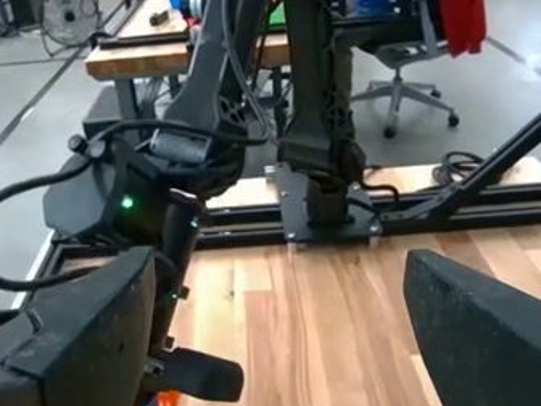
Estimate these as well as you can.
How far away from the viewer does the point at (8, 248) sit?
A. 3.9 feet B. 2.1 feet C. 7.2 feet D. 13.3 feet

C.

For this image, determine the depth of the point at (71, 189).
A. 1.2 feet B. 0.8 feet

A.

What's the distance to the point at (24, 71) from the camera position?
A. 8.7 feet B. 24.7 feet C. 14.7 feet

C.

How far away does the point at (181, 18) sit from the point where this was shot?
A. 4.2 feet B. 6.4 feet

B.

In this picture, how far from the camera is the point at (12, 227)?
A. 7.7 feet B. 13.0 feet C. 4.5 feet D. 21.9 feet

A.

